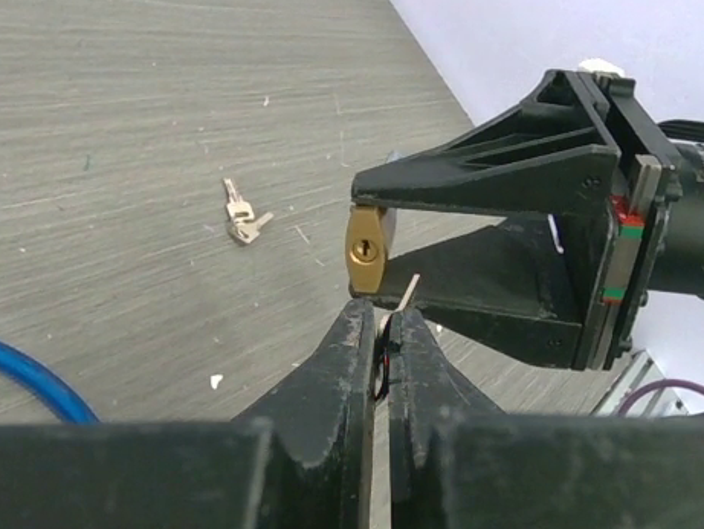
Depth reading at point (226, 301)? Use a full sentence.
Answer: The picture puts point (226, 301) at a depth of 440 mm.
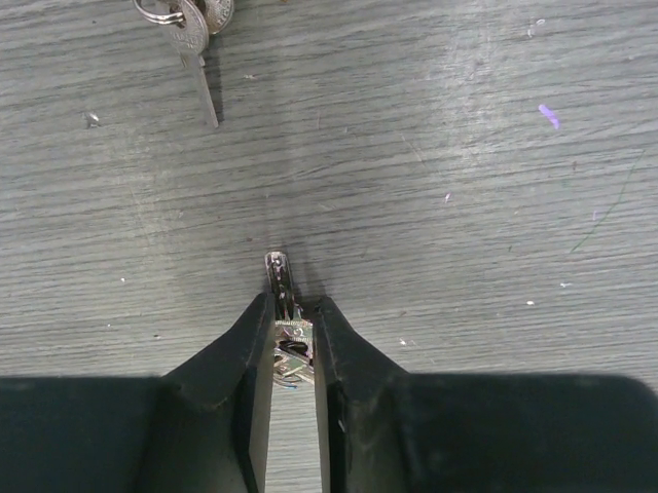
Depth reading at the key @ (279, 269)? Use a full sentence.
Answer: The picture puts the key @ (279, 269) at a depth of 143 mm.
